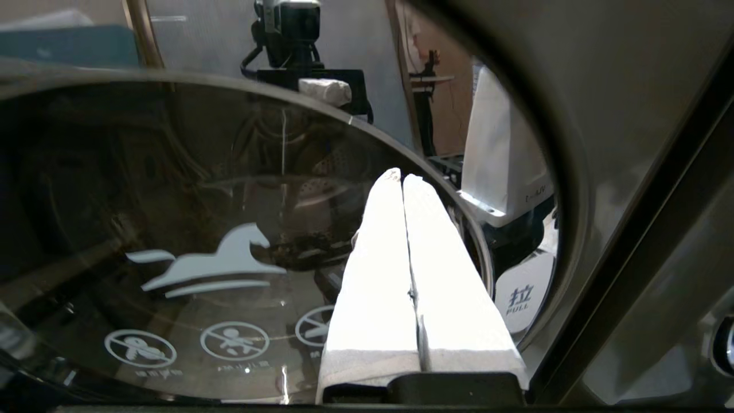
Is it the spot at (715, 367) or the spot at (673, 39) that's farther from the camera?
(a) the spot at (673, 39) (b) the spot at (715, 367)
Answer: (b)
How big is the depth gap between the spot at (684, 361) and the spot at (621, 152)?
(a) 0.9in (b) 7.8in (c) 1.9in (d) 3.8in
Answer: (b)
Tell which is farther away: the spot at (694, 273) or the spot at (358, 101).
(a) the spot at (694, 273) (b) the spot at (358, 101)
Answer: (a)
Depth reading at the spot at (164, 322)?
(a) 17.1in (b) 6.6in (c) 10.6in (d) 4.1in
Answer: (c)
